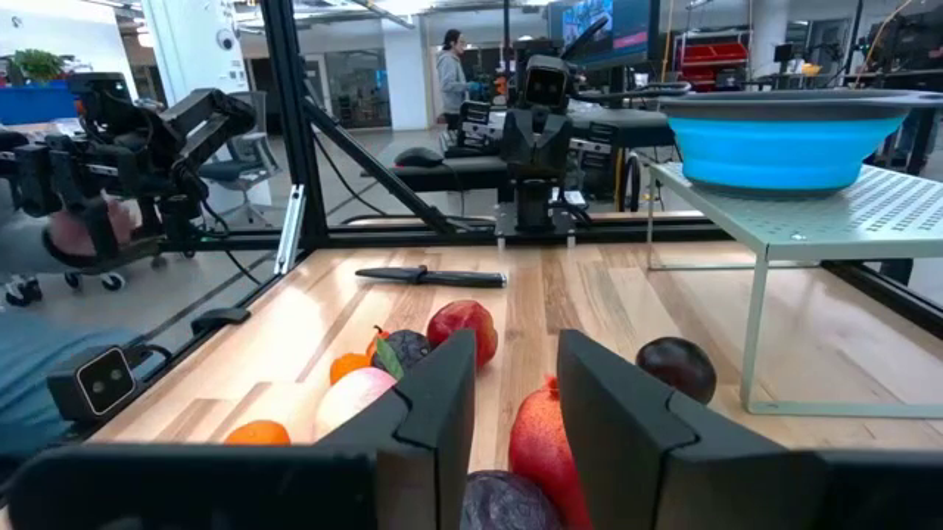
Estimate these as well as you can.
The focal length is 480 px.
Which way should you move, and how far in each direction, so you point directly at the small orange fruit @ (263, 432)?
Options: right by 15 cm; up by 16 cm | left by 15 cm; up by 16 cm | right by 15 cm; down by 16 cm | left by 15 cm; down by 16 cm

left by 15 cm; down by 16 cm

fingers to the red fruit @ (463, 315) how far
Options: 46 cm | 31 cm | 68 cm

31 cm

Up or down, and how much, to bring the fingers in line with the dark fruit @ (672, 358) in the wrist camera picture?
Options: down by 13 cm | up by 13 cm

down by 13 cm

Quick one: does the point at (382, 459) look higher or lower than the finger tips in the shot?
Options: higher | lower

lower

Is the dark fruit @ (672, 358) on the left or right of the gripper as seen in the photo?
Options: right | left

right

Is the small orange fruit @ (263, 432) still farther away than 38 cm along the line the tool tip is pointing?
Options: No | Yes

No

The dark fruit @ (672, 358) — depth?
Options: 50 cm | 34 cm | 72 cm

34 cm

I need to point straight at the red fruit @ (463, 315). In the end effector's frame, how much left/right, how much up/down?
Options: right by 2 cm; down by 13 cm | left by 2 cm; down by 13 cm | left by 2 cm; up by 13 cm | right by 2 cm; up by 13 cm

left by 2 cm; down by 13 cm

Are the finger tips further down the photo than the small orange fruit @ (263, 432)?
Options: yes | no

no

